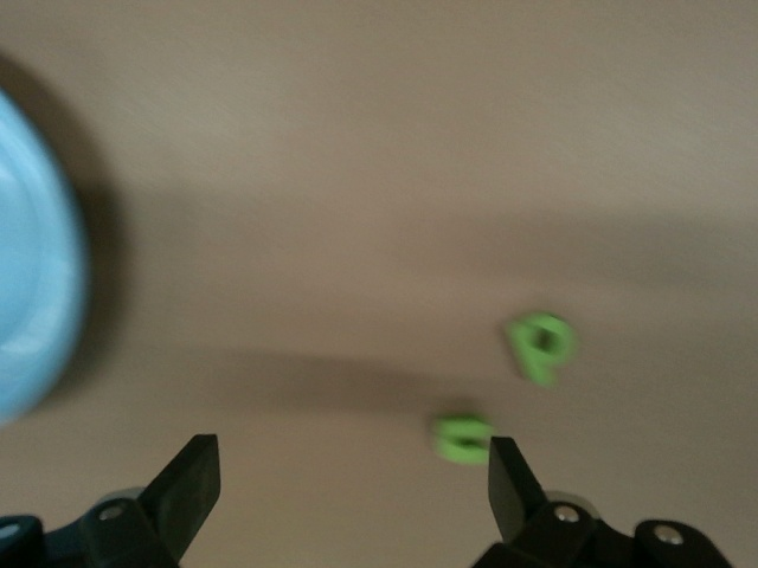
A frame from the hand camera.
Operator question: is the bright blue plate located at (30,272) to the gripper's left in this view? Yes.
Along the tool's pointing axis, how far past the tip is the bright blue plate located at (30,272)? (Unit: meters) 0.066 meters.
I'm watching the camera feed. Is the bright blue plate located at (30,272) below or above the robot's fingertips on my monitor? Above.
